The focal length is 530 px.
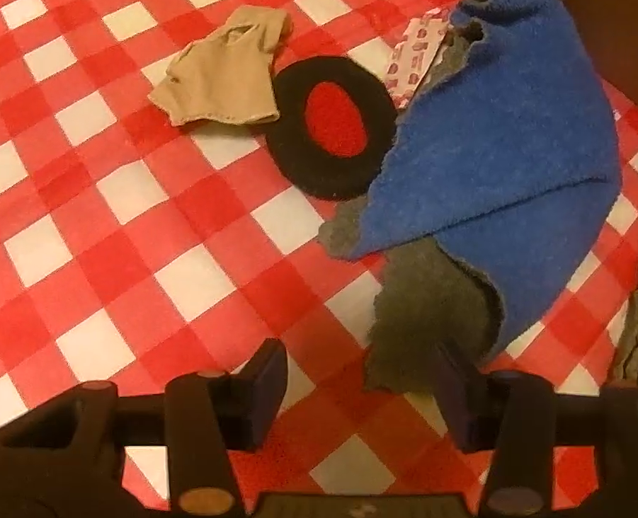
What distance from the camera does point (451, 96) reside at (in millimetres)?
245

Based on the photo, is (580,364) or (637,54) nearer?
(580,364)

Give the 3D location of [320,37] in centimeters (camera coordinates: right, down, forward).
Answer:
(-0.1, -13.3, 29.8)

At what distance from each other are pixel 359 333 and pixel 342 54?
166 mm

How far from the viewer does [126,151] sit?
24.9 cm

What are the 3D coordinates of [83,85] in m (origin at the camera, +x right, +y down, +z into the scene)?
(-0.133, -0.093, 0.260)

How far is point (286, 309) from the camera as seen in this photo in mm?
234

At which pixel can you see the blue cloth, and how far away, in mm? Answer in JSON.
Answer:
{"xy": [504, 127], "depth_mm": 246}

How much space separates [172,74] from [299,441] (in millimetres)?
184

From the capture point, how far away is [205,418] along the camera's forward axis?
87 millimetres

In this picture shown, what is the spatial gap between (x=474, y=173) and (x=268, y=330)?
121 mm

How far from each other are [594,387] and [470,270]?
94mm

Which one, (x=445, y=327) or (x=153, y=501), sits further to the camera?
(x=445, y=327)

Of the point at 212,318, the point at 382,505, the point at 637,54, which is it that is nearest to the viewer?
the point at 382,505

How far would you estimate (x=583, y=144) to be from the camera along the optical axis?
9.81 inches

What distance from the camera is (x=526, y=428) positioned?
79 millimetres

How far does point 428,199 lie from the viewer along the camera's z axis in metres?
0.240

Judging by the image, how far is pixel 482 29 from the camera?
25.3 cm
